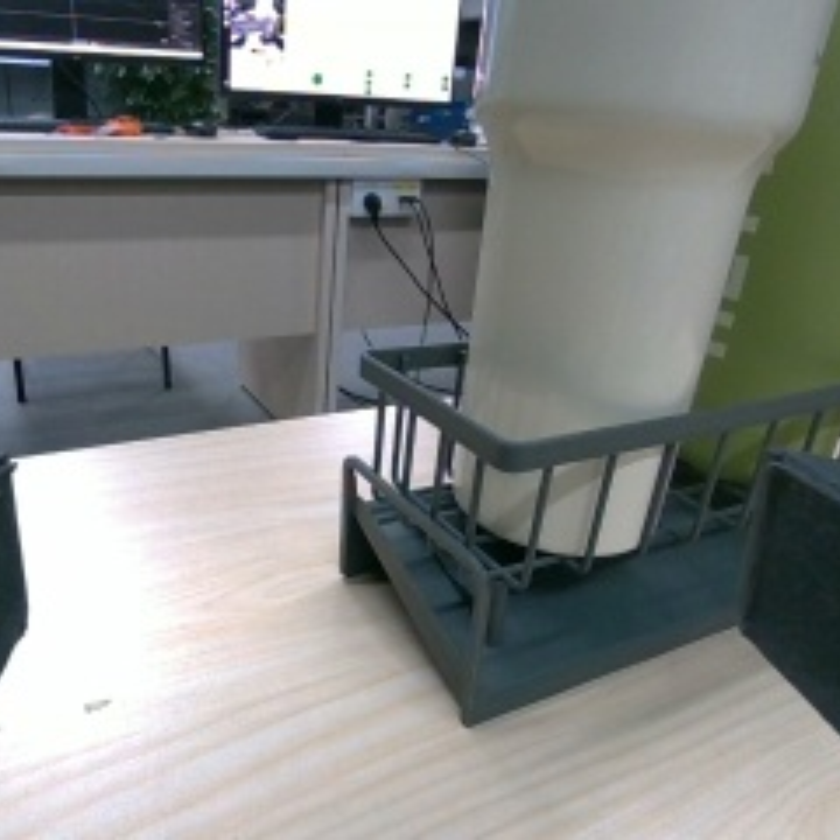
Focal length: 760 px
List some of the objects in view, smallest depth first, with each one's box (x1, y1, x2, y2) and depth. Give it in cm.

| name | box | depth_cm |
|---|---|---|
| white tumbler | [462, 0, 836, 556] | 20.5 |
| white power outlet | [350, 178, 420, 220] | 170.1 |
| green potted plant | [91, 0, 220, 126] | 188.7 |

